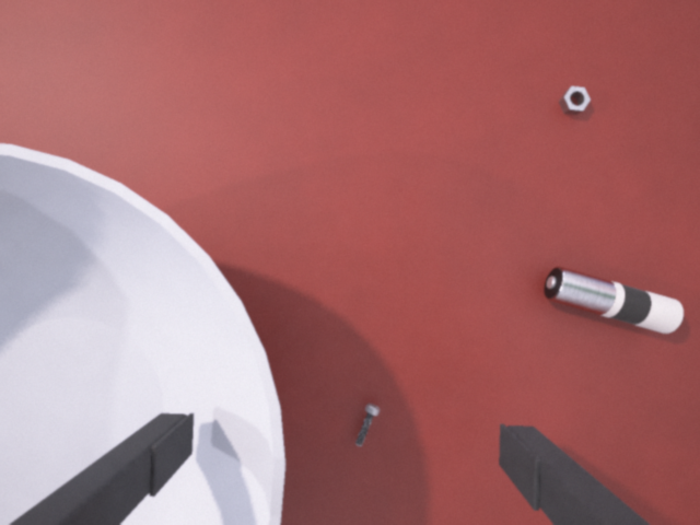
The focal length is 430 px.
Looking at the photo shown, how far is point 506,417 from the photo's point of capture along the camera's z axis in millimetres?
178

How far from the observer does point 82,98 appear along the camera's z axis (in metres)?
0.174

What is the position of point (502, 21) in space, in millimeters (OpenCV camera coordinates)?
(65, -103, 183)

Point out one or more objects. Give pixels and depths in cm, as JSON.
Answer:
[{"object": "battery", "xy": [613, 300], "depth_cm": 16.7}, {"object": "bowl", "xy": [124, 349], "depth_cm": 16.7}, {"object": "bolt", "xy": [366, 422], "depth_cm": 17.1}, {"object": "nut", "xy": [580, 98], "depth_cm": 18.1}]

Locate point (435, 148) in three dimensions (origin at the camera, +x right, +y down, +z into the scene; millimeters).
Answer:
(36, -48, 180)

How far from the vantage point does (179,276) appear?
147 mm

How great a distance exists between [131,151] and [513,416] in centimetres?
19.0

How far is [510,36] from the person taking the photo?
18.3cm

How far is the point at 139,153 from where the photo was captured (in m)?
0.174

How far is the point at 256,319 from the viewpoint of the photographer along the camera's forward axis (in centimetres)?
17.4

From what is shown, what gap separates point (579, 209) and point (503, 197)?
33 mm

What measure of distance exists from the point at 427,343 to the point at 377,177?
7.2cm

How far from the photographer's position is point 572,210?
182 mm

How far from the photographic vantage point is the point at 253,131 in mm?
177

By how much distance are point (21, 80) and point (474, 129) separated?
18.5 centimetres
